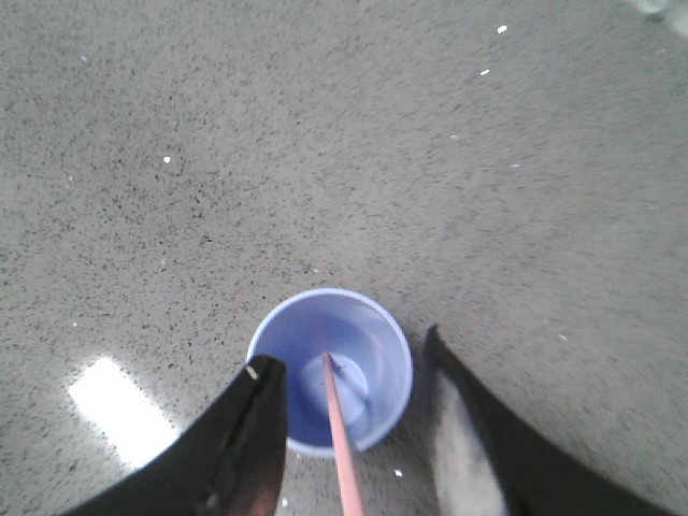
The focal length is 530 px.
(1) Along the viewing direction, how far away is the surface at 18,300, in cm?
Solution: 36.4 cm.
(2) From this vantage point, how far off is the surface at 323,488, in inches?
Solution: 12.9 in.
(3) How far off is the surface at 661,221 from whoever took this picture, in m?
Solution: 0.399 m.
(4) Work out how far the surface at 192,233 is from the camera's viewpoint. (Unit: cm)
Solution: 38.6 cm.
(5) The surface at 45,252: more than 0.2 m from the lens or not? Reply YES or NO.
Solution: YES.
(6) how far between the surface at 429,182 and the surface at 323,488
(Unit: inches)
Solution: 9.0 in.
